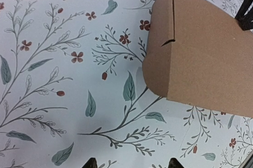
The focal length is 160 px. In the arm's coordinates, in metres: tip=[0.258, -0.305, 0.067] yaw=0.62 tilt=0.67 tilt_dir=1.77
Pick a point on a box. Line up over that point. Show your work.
Box: pixel (212, 61)
Going straight down, the gripper lands at: (113, 146)
Offset right in the picture: about 0.081 m
Offset up in the picture: about 0.083 m
Picture right, in the arm's axes = (cos(yaw), sin(yaw)) = (cos(0.62), sin(0.62)) = (0.814, 0.581)
Picture up, in the arm's axes = (-sin(yaw), cos(yaw)) = (-0.581, 0.814)
Move = offset right * picture right + offset up * picture up = 0.081 * (0.814, 0.581) + 0.083 * (-0.581, 0.814) = (0.018, 0.115) m
New position = tip + move = (0.258, -0.305) + (0.018, 0.115) = (0.276, -0.190) m
Distance to move = sqrt(0.018^2 + 0.115^2) = 0.116 m
Lined up before moving (within 0.02 m)? 0.116 >= 0.02, so no
